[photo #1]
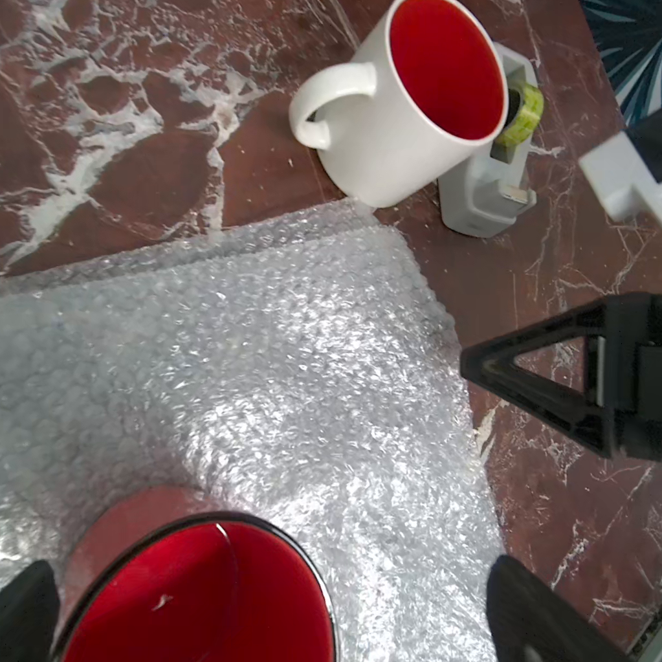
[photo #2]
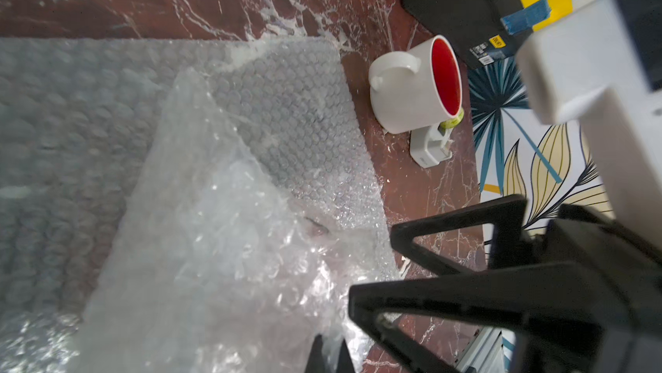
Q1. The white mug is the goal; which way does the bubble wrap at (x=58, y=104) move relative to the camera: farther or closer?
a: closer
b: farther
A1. b: farther

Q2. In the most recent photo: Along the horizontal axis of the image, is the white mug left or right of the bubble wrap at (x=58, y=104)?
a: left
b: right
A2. b: right

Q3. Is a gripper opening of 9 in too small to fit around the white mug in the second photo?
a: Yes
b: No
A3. b: No

